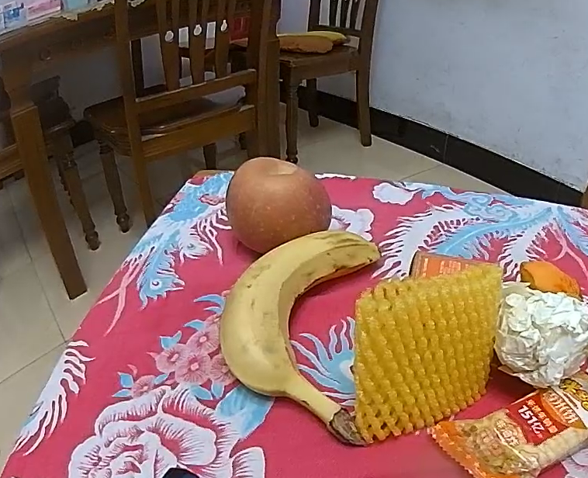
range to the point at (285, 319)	26 cm
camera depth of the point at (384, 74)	191 cm
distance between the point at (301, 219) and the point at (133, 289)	13 cm
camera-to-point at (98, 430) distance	23 cm
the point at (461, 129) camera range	171 cm
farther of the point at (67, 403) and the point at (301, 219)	the point at (301, 219)
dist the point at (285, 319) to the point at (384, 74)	184 cm
